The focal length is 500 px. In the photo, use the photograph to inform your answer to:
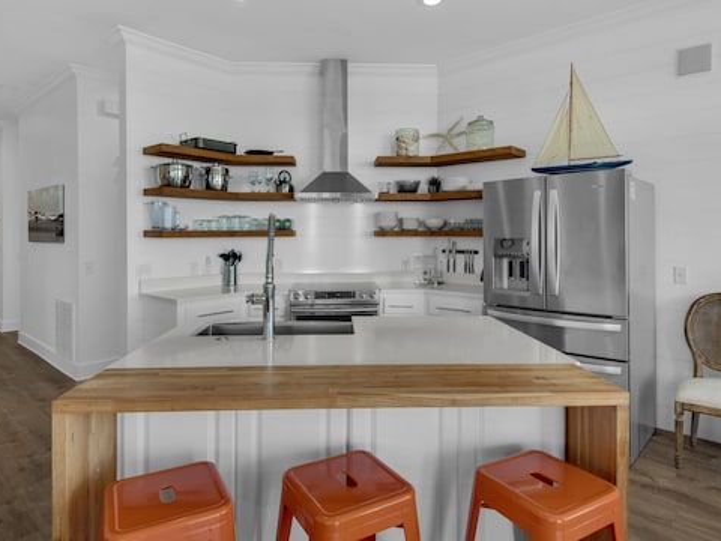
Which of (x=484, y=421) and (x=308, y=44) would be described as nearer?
(x=484, y=421)

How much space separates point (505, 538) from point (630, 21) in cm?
363

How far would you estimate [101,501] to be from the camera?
160 centimetres

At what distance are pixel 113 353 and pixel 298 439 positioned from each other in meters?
3.94

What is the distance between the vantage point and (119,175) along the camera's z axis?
14.5 feet

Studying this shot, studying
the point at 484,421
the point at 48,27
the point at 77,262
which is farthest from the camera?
the point at 77,262

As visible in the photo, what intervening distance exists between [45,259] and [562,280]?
5.25 metres

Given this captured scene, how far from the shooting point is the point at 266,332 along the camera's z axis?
2081 mm

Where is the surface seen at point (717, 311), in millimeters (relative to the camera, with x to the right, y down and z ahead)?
(2281, 265, 3271)

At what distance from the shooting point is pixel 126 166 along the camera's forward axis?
4083mm

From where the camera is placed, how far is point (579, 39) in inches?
156

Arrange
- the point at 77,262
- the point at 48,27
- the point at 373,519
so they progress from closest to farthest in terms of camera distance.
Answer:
the point at 373,519, the point at 48,27, the point at 77,262

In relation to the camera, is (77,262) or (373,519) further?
(77,262)

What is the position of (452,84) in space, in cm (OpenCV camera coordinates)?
(87, -175, 477)

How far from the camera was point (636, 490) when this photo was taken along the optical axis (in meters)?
2.72

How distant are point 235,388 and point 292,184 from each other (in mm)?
3571

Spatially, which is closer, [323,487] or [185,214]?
[323,487]

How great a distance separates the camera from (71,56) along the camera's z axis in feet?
14.6

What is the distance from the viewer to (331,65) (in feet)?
15.2

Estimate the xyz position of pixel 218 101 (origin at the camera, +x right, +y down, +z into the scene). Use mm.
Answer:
(-1328, -1577, 4687)

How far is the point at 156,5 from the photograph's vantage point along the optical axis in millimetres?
3545

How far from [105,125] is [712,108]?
16.6 feet

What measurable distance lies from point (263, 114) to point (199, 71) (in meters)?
0.68
